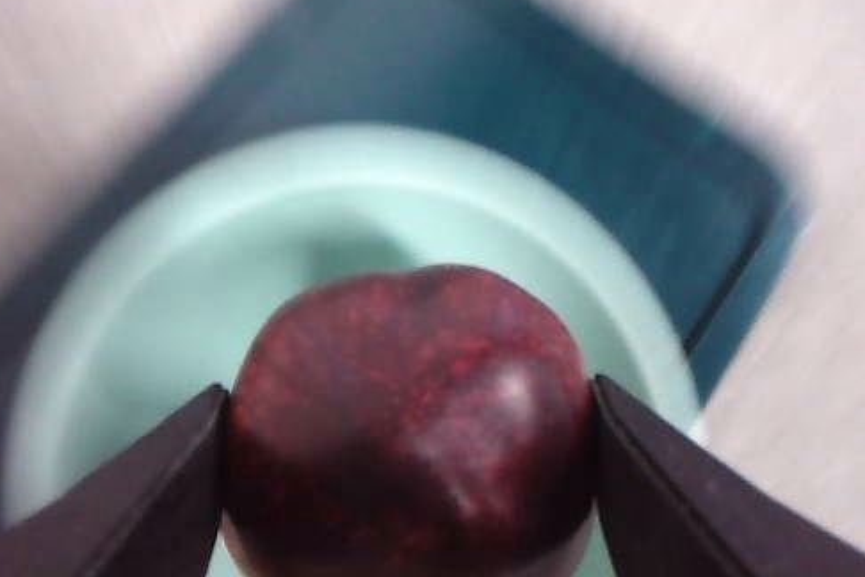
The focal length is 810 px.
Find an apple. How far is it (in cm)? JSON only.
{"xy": [408, 447], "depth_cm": 9.4}
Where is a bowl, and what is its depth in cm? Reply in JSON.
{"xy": [376, 186], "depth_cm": 19.5}
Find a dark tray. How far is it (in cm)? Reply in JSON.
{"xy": [401, 31], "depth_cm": 23.7}
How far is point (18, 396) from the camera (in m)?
0.195
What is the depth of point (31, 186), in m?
0.215
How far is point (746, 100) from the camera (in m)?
0.241
